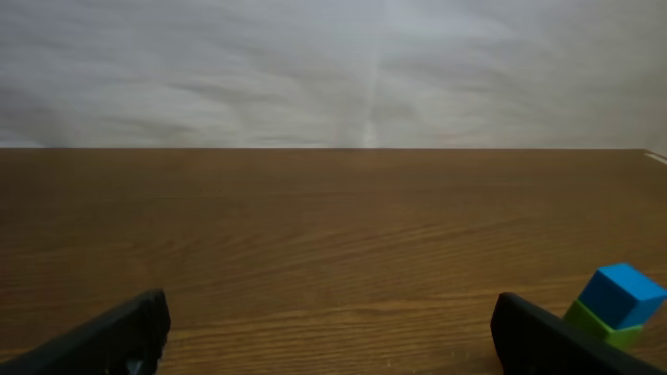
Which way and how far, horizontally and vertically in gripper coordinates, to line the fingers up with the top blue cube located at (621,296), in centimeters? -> Right 17.6 centimeters, down 7.7 centimeters
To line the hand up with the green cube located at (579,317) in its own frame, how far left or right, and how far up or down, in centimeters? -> Right 16.7 centimeters, down 10.7 centimeters
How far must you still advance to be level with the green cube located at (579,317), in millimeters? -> 106 millimeters
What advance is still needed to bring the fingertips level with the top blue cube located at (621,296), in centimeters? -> 9.6 centimeters
